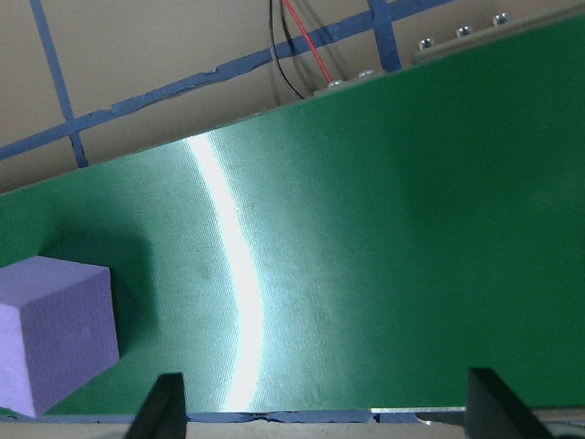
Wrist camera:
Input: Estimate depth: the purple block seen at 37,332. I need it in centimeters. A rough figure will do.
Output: The depth is 23 cm.
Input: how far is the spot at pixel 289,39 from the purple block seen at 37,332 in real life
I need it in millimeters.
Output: I get 212 mm.
